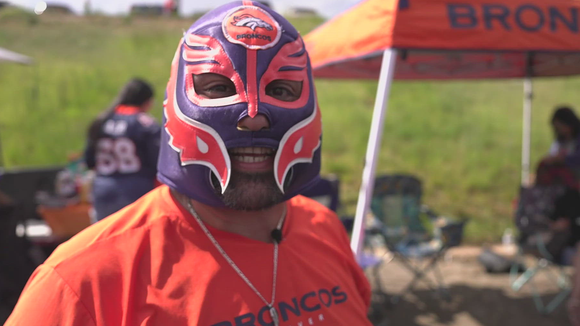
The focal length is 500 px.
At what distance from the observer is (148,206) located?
1198 millimetres

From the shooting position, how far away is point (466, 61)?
501cm

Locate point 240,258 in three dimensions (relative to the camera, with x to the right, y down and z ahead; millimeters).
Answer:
(-116, 224, 1165)

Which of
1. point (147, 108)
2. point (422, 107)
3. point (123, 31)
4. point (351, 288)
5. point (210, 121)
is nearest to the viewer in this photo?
point (210, 121)

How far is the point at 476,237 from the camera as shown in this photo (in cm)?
641

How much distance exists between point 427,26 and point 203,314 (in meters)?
2.42

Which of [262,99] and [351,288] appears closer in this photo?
[262,99]

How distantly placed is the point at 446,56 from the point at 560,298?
7.87 ft

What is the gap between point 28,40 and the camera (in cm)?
1522

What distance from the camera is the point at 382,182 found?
492 cm

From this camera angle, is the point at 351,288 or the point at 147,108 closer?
the point at 351,288

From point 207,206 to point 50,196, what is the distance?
4.25 metres

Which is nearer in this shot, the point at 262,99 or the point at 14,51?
the point at 262,99

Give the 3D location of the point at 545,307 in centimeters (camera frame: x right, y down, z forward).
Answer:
(222, 126, 432)

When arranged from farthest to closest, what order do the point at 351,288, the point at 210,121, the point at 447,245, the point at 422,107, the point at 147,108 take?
the point at 422,107 > the point at 447,245 > the point at 147,108 > the point at 351,288 > the point at 210,121

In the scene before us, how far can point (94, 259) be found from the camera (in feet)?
3.41

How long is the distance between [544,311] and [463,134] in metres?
6.95

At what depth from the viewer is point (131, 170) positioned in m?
3.29

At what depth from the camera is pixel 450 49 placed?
298 cm

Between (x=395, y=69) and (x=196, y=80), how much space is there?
14.2 ft

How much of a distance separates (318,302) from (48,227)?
4590 mm

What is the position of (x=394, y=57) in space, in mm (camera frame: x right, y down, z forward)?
(629, -632, 2979)

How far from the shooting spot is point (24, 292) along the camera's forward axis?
1.05 meters
